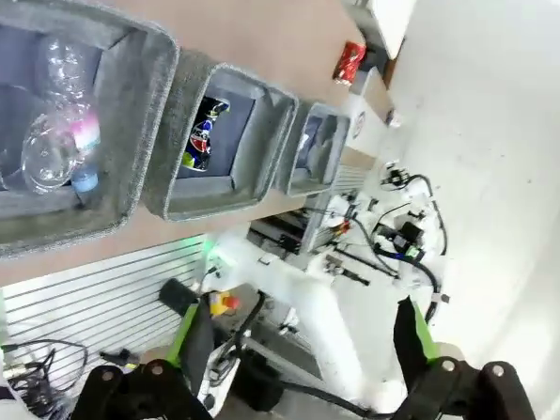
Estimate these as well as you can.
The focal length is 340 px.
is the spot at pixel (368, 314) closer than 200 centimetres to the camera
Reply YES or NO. NO
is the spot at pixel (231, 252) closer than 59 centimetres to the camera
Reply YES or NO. NO
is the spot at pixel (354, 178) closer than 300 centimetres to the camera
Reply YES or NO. YES
